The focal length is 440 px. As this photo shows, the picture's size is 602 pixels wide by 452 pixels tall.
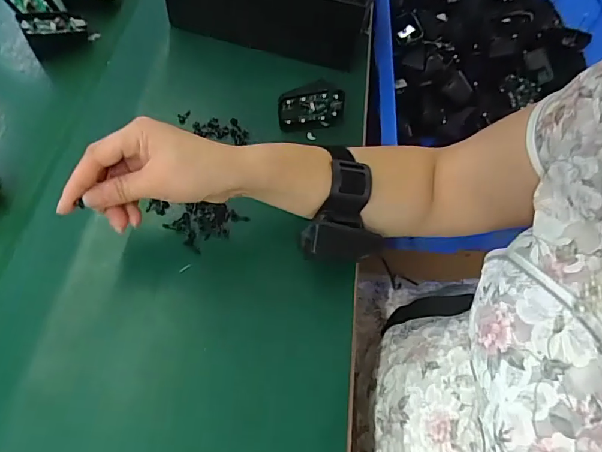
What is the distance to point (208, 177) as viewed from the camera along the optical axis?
317mm

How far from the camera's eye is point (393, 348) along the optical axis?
1.423 ft

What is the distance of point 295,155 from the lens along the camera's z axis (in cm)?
35.3

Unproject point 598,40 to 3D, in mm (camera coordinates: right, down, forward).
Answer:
(463, -291, 690)

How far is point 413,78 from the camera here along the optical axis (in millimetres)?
687

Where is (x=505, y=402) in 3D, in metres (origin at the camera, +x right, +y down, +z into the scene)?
(0.113, 0.098, 0.250)

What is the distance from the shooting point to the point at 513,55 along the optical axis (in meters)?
0.681

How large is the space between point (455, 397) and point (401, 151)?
205 millimetres

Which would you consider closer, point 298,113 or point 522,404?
point 522,404

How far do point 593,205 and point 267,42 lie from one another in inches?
17.78

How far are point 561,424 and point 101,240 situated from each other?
361mm

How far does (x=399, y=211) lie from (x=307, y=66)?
0.755 ft

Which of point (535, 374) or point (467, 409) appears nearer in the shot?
point (535, 374)

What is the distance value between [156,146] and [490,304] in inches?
9.69

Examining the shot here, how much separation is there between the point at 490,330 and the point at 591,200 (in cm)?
9.3

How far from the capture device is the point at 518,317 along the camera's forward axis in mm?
260

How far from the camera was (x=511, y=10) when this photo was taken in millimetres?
760

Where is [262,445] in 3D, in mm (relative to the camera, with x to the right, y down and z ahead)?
(-33, 184, 375)

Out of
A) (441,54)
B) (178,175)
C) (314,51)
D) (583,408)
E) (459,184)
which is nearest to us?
(583,408)

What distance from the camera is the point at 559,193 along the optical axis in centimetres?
26.6

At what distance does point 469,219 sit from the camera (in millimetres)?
362

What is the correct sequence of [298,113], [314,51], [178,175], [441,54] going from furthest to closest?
[441,54] → [314,51] → [298,113] → [178,175]

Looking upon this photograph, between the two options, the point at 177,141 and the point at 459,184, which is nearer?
the point at 177,141
